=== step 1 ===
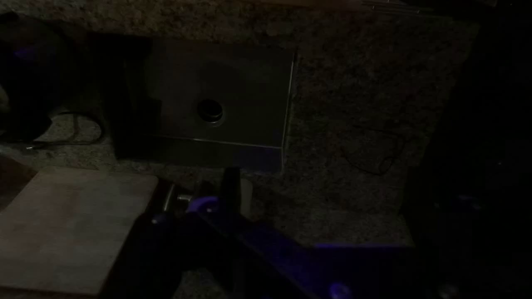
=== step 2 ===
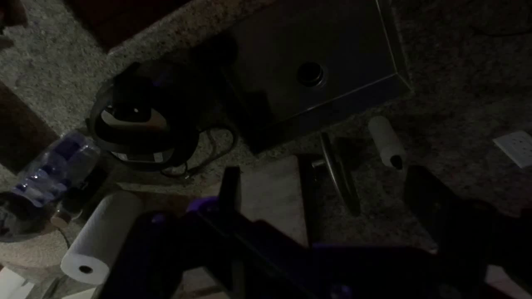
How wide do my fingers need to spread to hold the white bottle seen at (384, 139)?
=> 6.4 cm
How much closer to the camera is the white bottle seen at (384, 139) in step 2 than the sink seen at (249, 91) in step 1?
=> 13.5 cm
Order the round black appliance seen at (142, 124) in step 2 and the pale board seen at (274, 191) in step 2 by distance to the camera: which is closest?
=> the round black appliance
